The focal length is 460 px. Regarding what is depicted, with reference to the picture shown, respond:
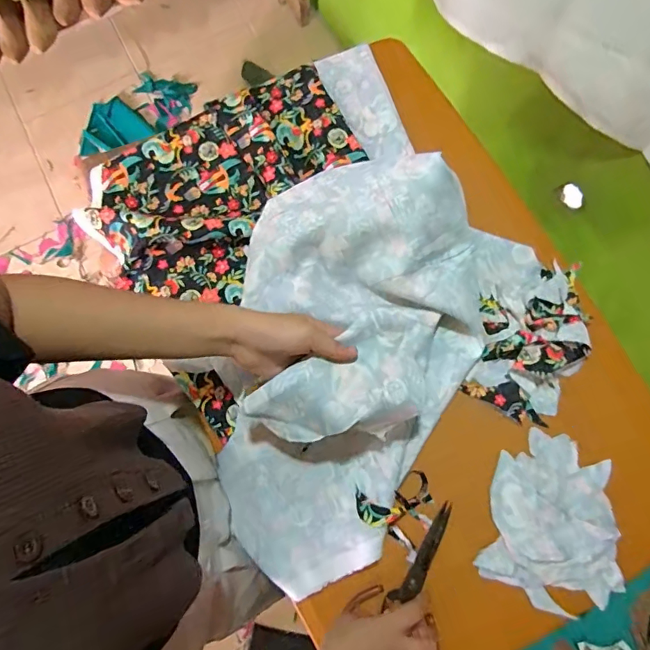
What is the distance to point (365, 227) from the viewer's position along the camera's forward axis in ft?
1.668

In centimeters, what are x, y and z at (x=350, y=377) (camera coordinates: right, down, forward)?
(2.4, 4.9, 43.2)

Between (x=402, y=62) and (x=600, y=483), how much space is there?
24.17 inches

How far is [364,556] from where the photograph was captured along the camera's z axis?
48.8 centimetres

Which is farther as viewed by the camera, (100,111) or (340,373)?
(100,111)

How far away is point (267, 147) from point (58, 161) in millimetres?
1129

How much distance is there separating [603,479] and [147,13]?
173.2 centimetres

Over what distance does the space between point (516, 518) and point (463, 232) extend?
330 mm

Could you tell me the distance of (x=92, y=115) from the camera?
55.12 inches

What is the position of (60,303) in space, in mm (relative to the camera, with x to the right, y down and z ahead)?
(-210, -17, 363)

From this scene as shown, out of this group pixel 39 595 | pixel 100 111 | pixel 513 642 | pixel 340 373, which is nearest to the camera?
pixel 39 595

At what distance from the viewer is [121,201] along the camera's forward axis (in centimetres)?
59.8

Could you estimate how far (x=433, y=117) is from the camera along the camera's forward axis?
0.744 metres

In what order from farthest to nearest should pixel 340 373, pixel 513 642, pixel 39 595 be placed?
1. pixel 513 642
2. pixel 340 373
3. pixel 39 595

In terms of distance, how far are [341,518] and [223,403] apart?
0.185 m

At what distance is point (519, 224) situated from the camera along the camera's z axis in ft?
2.852

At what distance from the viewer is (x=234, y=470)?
52.3 cm

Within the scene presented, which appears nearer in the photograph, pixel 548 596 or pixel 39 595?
pixel 39 595

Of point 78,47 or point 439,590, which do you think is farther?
point 78,47

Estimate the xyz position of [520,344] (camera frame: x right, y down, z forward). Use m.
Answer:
(0.226, 0.022, 0.532)

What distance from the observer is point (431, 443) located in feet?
1.761

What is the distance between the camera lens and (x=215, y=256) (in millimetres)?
582

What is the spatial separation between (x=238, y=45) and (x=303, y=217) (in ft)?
4.317
